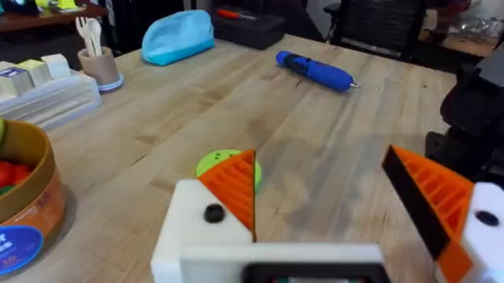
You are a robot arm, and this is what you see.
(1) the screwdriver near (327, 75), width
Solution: 42 millimeters
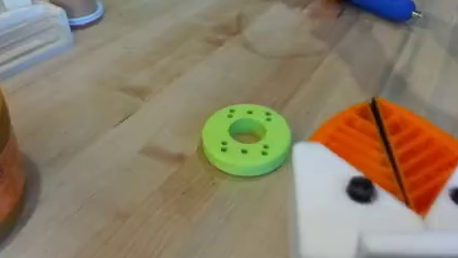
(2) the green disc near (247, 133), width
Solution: 85 millimeters
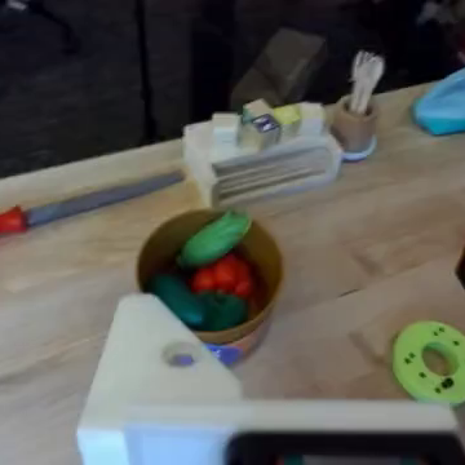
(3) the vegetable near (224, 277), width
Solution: 36 millimeters
